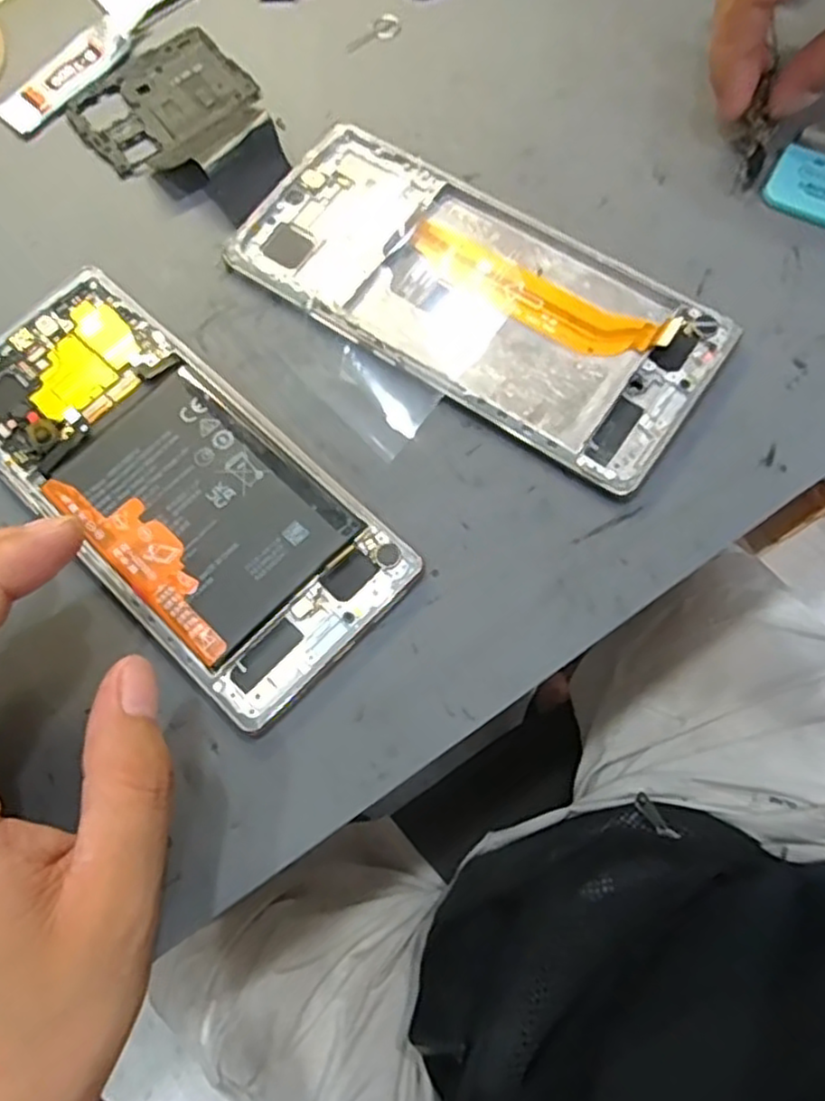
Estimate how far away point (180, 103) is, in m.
0.272
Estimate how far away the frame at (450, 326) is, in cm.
24.0
